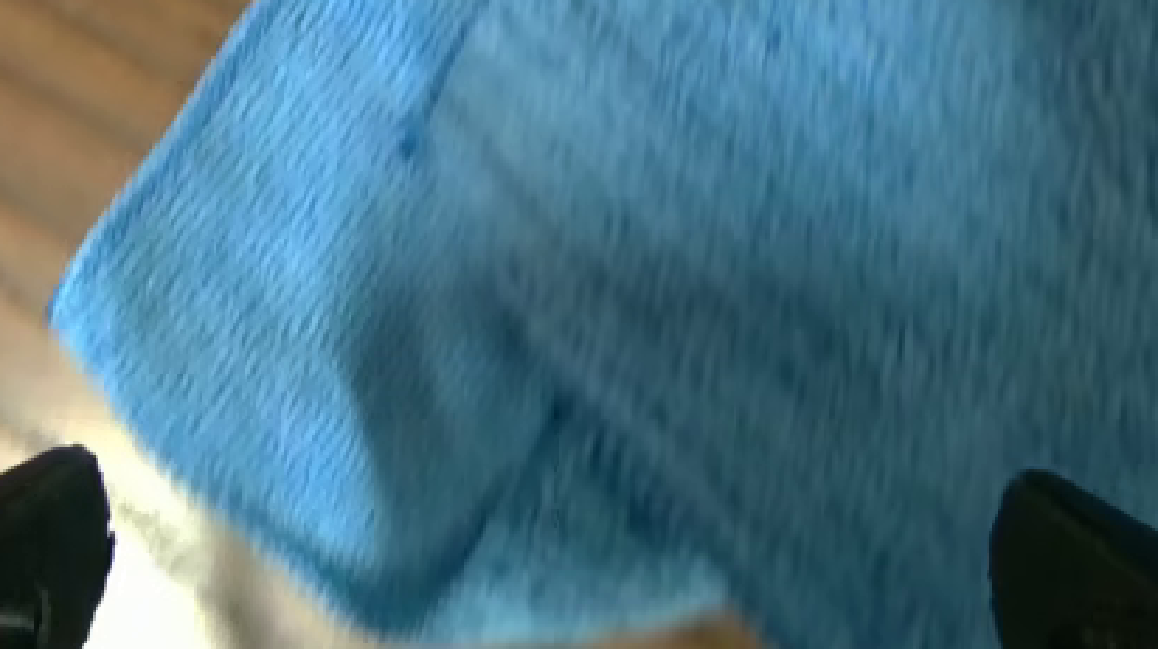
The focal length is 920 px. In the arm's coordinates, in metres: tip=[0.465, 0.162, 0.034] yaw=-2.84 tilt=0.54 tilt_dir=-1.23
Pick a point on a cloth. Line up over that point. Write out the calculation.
Cloth: at (808, 150)
Spot straight below the gripper: (551, 473)
Error right in the image ≈ 0.037 m
Error up in the image ≈ 0.046 m
Image right, in the arm's axes = (cos(yaw), sin(yaw)) = (cos(-2.84), sin(-2.84)) = (-0.955, -0.297)
Image up, in the arm's axes = (-sin(yaw), cos(yaw)) = (0.297, -0.955)
Move = error right × image right + error up × image up = 0.037 × (-0.955, -0.297) + 0.046 × (0.297, -0.955) = (-0.022, -0.055) m
Target = tip + move = (0.465, 0.162) + (-0.022, -0.055) = (0.443, 0.107) m
Distance to move = √((-0.022)² + (-0.055)²) = 0.059 m
Lined up before moving (within 0.02 m)? 0.059 ≥ 0.02, so no
